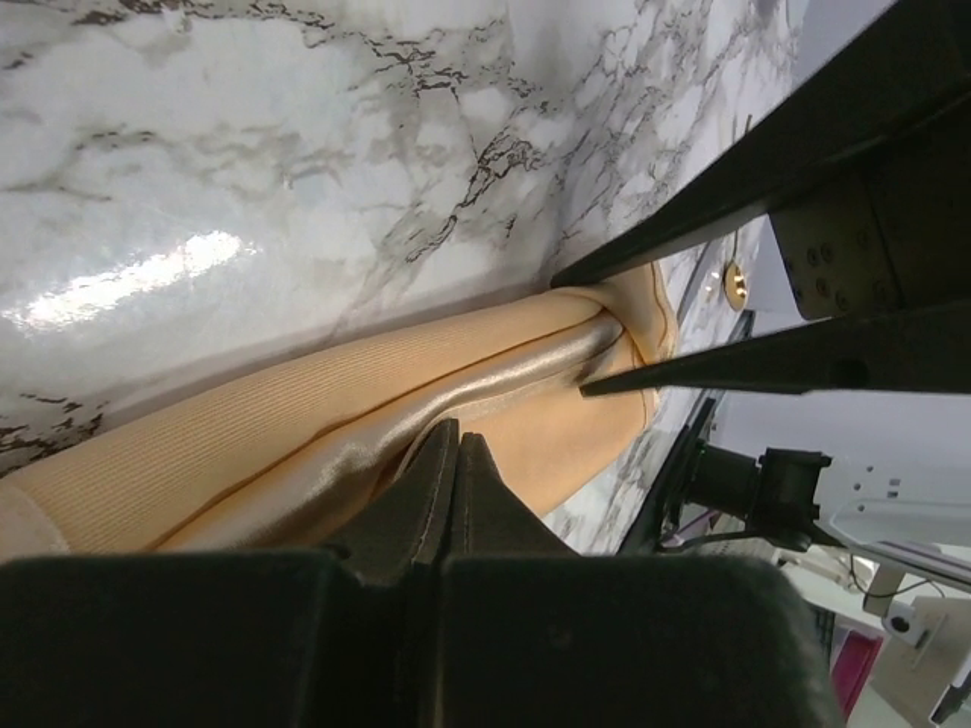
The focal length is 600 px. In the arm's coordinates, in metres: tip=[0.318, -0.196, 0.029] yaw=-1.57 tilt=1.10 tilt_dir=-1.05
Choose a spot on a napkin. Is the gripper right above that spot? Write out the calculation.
Napkin: pixel (258, 440)
Spot straight below the gripper: (416, 431)
Gap right in the picture ≈ -0.053 m
Gap up in the picture ≈ 0.026 m
Picture right, in the arm's axes = (cos(yaw), sin(yaw)) = (cos(-1.57), sin(-1.57)) = (0.001, -1.000)
Picture up, in the arm's axes = (-sin(yaw), cos(yaw)) = (1.000, 0.001)
Move = gap right · picture right + gap up · picture up = -0.053 · (0.001, -1.000) + 0.026 · (1.000, 0.001) = (0.026, 0.053) m
New position = tip + move = (0.318, -0.196) + (0.026, 0.053) = (0.344, -0.143) m
Length of the move = √(0.026² + 0.053²) = 0.059 m
Lined up (within 0.02 m)? 0.059 ≥ 0.02, so no
